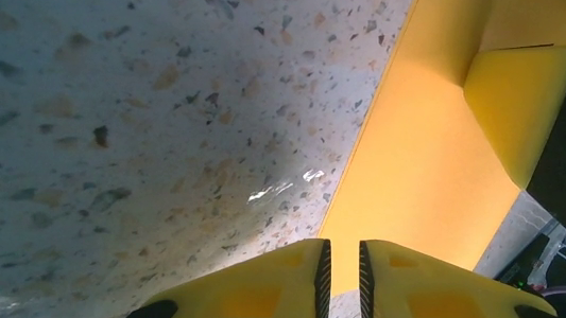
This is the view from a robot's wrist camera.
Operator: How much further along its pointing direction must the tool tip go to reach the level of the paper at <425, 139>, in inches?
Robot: Estimated 1.9 inches.
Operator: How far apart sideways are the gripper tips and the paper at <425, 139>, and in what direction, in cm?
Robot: About 2.6 centimeters to the right.
